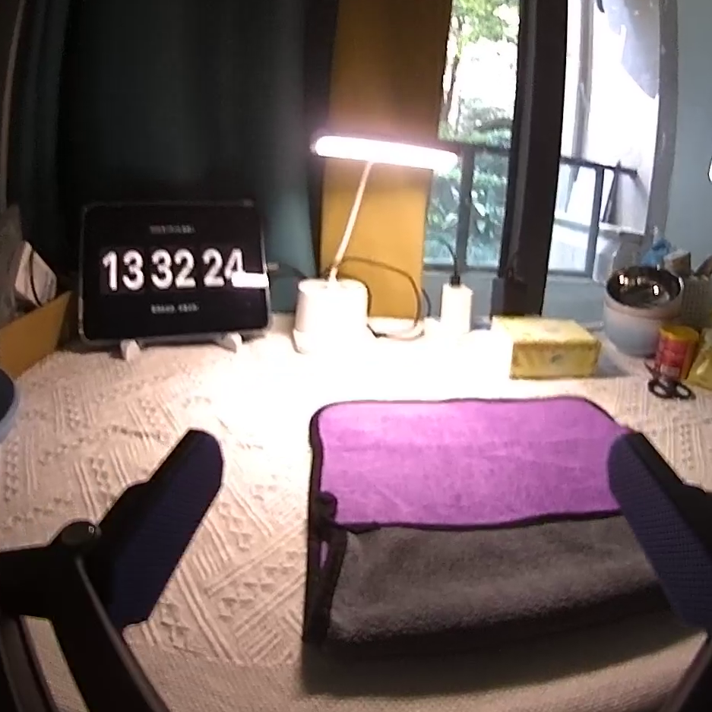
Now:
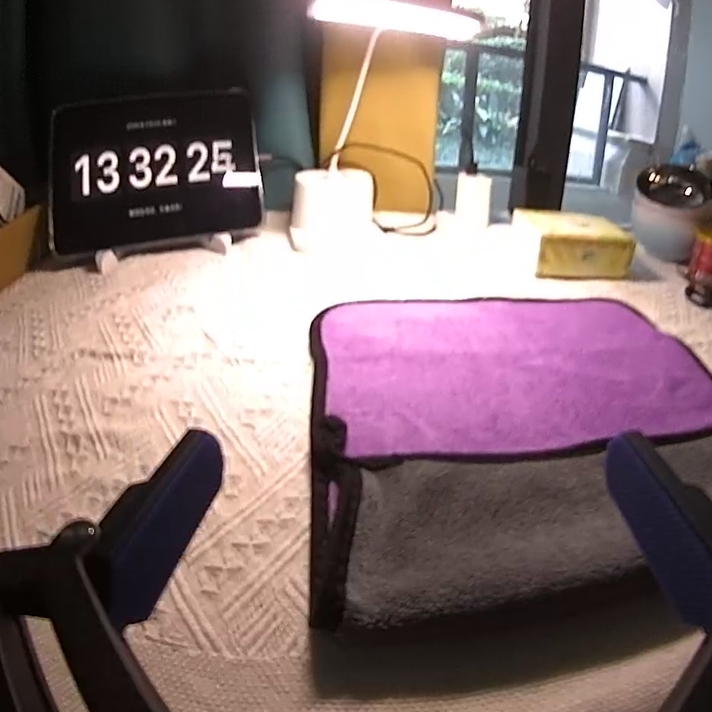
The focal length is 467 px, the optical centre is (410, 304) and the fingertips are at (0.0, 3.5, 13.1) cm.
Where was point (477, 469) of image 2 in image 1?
[439, 535]
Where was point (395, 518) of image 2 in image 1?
[371, 567]
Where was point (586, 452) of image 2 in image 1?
[531, 524]
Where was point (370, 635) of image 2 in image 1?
[348, 649]
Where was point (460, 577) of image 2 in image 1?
[416, 608]
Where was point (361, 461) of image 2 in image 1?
[347, 526]
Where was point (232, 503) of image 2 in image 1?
[245, 554]
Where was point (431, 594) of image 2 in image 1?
[394, 619]
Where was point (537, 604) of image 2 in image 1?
[477, 631]
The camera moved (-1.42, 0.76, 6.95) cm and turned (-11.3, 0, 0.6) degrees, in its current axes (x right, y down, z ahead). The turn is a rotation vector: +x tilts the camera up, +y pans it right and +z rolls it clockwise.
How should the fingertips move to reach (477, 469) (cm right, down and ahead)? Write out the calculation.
Match in image 1: (439, 535)
Lens distortion: too large to triangulate
Depth ≈ 22.1 cm
Right of the camera ≈ 3.3 cm
Down from the camera ≈ 8.2 cm
Offset = (right, down, depth) − fingertips = (3.3, 8.2, 22.1) − (0.0, 3.5, 13.1) = (3.3, 4.7, 9.0) cm
Between the fingers? no
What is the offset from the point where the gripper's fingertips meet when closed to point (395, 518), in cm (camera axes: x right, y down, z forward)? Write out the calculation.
Match in image 1: (371, 567)
Lens distortion: too large to triangulate
Depth ≈ 18.7 cm
Right of the camera ≈ -0.7 cm
Down from the camera ≈ 9.3 cm
Offset = (right, down, depth) − fingertips = (-0.7, 9.3, 18.7) − (0.0, 3.5, 13.1) = (-0.7, 5.8, 5.6) cm
Between the fingers? no
